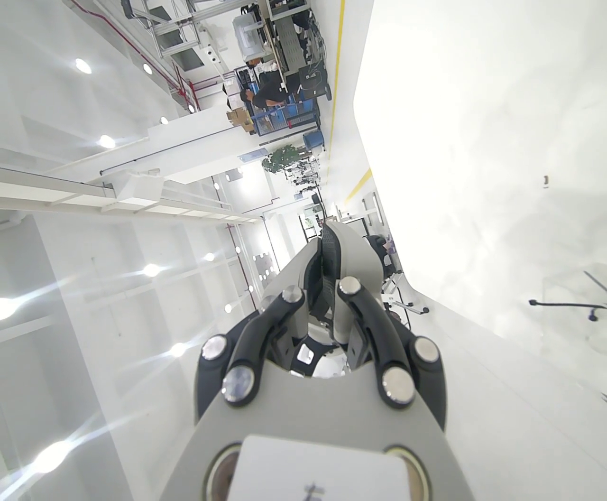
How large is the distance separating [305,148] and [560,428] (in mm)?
5944

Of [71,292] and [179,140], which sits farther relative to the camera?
[179,140]

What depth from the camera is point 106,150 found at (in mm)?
4331

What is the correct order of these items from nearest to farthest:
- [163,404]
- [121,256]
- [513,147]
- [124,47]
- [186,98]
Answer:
[513,147], [163,404], [121,256], [124,47], [186,98]

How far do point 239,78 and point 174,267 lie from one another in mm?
4586

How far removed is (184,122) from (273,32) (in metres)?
3.022

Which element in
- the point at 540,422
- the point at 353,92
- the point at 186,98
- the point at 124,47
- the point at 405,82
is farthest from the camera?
the point at 186,98

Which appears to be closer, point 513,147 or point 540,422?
point 513,147

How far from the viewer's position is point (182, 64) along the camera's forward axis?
6.038 metres

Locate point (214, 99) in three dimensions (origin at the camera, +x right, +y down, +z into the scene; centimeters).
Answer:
(-327.1, -410.2, 642.6)

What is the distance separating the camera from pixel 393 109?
16.28 inches

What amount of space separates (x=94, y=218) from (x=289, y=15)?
5.078 metres

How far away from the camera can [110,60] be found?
4484mm

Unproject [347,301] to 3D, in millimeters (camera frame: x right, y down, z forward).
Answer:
(10, 27, 84)

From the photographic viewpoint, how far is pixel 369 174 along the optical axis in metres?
2.941

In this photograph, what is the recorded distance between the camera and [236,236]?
7.430m

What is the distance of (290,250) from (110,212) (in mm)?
4508

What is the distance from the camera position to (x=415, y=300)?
8.944 ft

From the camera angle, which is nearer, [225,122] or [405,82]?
[405,82]

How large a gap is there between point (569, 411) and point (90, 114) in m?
7.127

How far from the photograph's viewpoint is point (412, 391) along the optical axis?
0.182ft

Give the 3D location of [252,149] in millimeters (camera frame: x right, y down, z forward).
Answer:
(-1733, -2104, 5218)

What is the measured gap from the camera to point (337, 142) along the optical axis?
163.69 inches
